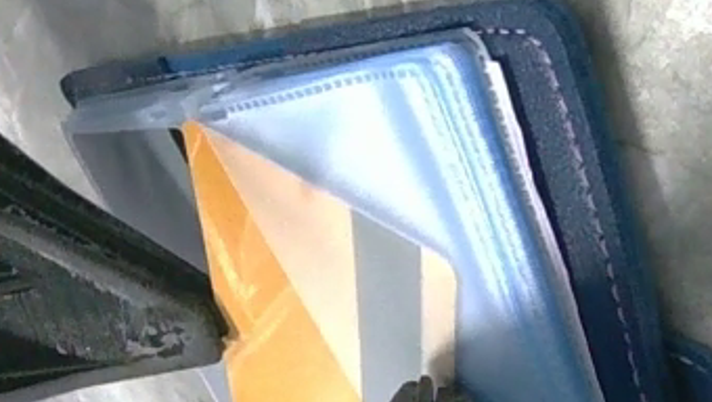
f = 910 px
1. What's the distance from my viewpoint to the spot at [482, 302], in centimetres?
12.0 cm.
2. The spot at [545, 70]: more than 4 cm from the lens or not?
Yep.
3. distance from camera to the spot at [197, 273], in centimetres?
18.2 cm.
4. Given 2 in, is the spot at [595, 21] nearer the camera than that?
Nope.
